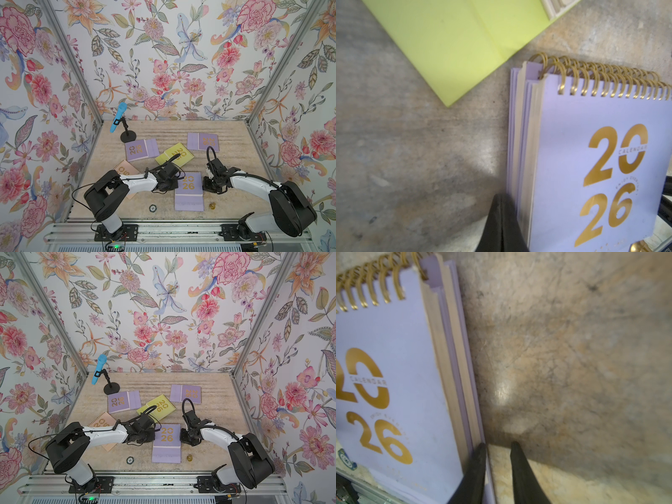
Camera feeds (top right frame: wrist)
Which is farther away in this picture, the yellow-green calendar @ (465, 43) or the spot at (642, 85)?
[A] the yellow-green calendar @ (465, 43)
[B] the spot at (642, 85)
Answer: B
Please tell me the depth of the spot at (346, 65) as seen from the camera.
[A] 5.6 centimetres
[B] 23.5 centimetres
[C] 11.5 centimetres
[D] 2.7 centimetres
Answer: A
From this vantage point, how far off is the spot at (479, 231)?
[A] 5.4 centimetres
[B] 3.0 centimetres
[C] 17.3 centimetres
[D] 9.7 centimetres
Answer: D
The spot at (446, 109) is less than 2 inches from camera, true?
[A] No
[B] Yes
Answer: A
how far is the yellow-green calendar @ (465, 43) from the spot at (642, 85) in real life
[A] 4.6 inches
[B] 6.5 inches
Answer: A
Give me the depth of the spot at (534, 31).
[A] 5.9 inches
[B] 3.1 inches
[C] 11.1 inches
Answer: B
